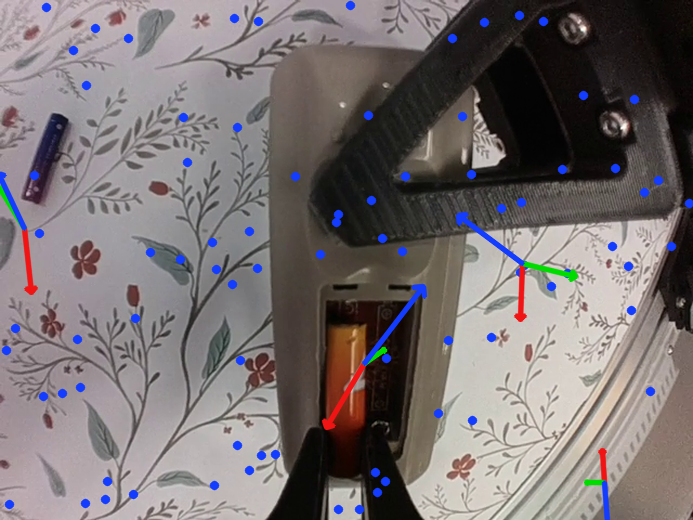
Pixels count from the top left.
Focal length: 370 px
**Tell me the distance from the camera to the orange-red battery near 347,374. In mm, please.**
about 87 mm

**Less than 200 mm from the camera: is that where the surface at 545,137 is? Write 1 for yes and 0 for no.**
1

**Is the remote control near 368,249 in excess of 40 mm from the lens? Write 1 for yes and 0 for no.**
1

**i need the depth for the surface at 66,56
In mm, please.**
about 137 mm

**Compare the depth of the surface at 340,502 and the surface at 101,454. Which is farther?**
the surface at 340,502

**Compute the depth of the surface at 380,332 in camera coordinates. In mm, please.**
about 95 mm

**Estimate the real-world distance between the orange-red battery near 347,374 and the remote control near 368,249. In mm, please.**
about 31 mm

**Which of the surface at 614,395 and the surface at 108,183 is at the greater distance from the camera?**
the surface at 614,395

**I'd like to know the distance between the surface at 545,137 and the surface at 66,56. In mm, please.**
about 220 mm

